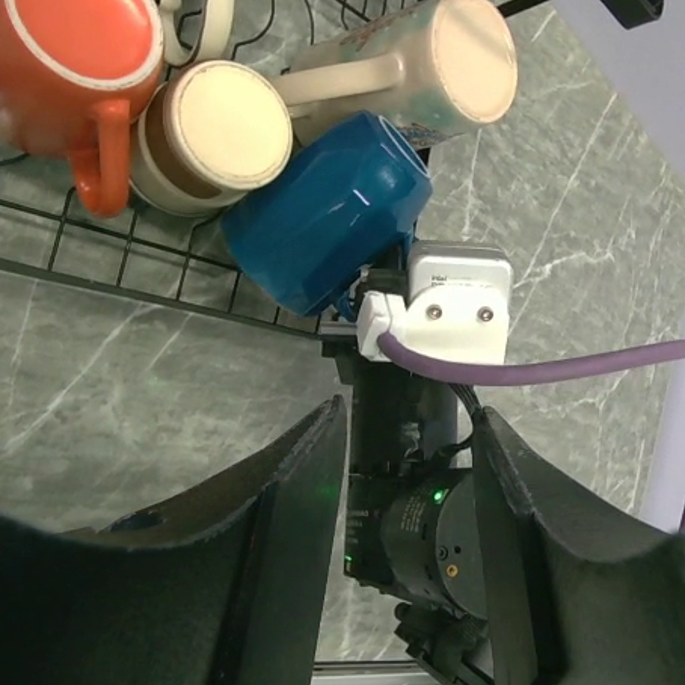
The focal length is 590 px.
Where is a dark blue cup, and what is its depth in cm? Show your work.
Position in the image: (331, 213)
Opposite edges: (266, 290), (410, 146)
Span in pixels = √((410 − 266)² + (290 − 146)²) = 204 px
Actual span ≈ 11.7 cm
Depth = focal length × actual span / span in pixels = 590 × 11.7 / 204 = 33.8 cm
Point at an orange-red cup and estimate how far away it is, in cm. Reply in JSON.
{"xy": [56, 49], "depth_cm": 23.1}
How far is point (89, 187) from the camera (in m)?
0.301
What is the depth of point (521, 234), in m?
0.641
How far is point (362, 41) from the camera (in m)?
0.346
